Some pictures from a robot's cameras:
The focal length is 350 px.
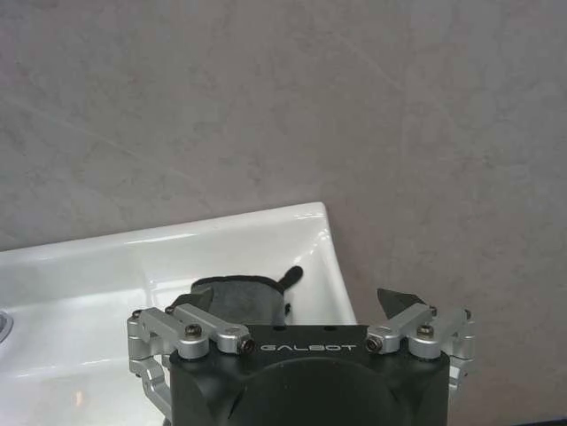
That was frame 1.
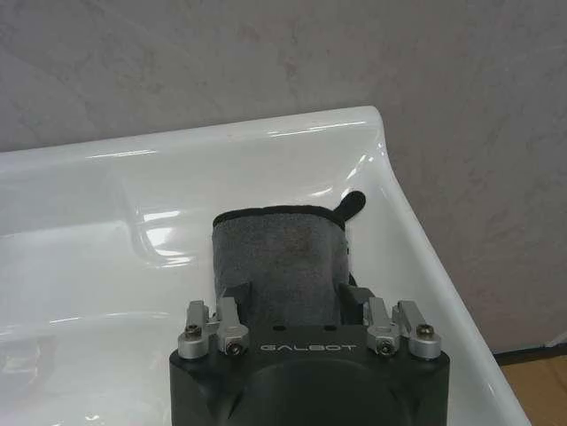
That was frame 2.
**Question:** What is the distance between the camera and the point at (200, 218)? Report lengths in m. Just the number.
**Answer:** 0.291

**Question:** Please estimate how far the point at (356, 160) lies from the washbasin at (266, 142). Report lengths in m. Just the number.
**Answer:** 0.077

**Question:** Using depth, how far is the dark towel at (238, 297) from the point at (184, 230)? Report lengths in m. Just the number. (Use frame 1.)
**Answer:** 0.107

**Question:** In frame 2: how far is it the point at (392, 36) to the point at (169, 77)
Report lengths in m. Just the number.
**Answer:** 0.168

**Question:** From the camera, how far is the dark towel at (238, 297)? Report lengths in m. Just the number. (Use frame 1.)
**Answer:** 0.316

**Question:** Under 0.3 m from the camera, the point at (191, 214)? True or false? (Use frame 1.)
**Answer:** false

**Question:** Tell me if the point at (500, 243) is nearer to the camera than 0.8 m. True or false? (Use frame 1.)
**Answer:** true

